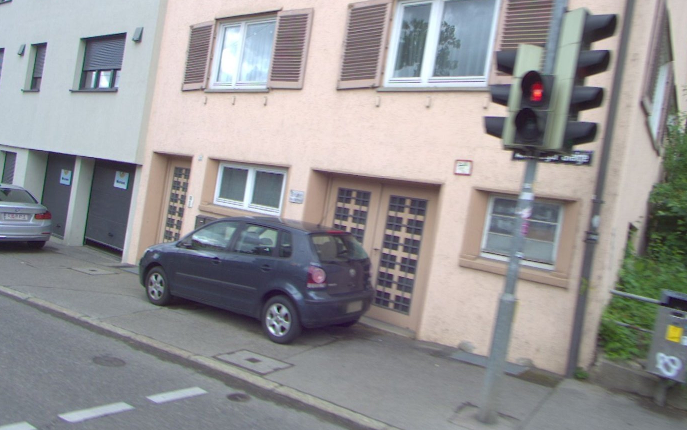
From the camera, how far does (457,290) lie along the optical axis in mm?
6670

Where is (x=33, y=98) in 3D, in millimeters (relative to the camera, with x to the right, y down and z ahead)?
(-8984, -3246, 14629)

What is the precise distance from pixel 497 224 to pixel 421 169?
4.37 feet

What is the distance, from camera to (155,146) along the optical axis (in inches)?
440

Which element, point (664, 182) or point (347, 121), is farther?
point (664, 182)

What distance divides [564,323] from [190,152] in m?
7.82

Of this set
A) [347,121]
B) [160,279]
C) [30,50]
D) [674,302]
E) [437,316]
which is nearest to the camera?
[674,302]

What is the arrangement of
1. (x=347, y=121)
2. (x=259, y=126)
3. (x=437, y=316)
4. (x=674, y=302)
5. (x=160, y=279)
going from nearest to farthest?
(x=674, y=302)
(x=437, y=316)
(x=160, y=279)
(x=347, y=121)
(x=259, y=126)

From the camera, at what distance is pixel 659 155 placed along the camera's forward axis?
8.67 metres

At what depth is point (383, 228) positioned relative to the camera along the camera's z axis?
788 centimetres

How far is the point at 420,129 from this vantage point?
284 inches

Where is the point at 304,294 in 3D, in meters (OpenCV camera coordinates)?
(-0.48, 0.94, 6.03)

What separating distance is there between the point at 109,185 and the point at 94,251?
1.63m

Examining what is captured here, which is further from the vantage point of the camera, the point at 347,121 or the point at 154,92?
the point at 154,92

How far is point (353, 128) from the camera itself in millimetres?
7970

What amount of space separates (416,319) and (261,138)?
14.1 feet

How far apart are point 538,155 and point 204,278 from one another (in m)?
4.69

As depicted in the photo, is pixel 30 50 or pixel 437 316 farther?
pixel 30 50

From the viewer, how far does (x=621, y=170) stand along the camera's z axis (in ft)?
18.5

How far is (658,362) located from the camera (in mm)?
4924

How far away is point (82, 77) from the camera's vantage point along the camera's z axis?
44.2ft

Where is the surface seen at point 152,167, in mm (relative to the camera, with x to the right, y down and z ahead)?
(-4260, -1024, 11182)

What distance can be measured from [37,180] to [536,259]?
1452 cm
